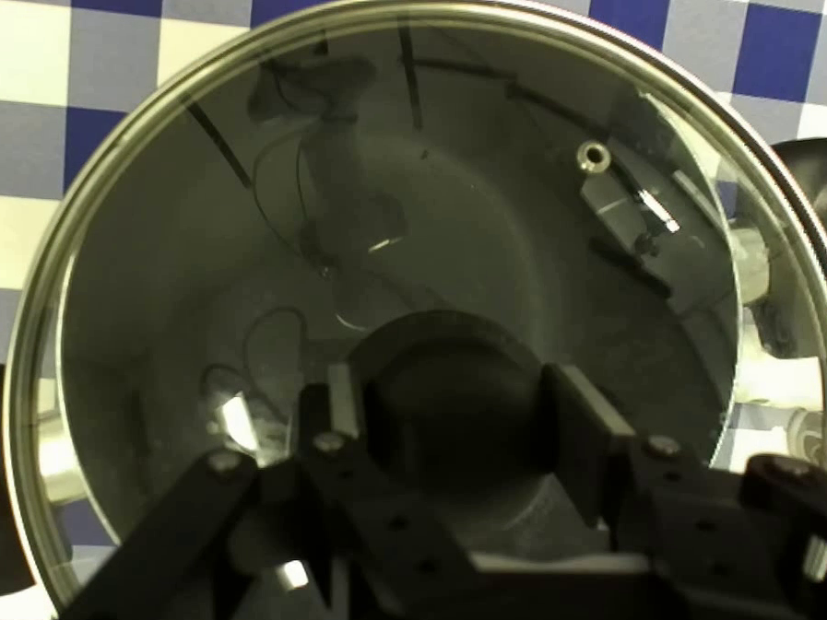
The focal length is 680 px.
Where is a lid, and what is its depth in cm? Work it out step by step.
Position in the image: (436, 155)
Opposite edges: (15, 332), (809, 210)
Size in pixels = √((809 - 15)² + (332 - 210)²) = 803 px
True size ≈ 23.7 cm
Depth = focal length × true size / size in pixels = 680 × 23.7 / 803 = 20.1 cm
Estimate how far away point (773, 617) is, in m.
0.078
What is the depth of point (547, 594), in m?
0.091
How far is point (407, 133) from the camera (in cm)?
21.0
